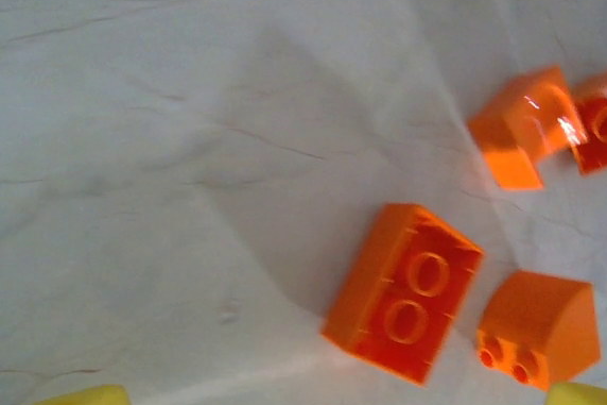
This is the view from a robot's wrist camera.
true width of the red-orange lego - 0.036 metres
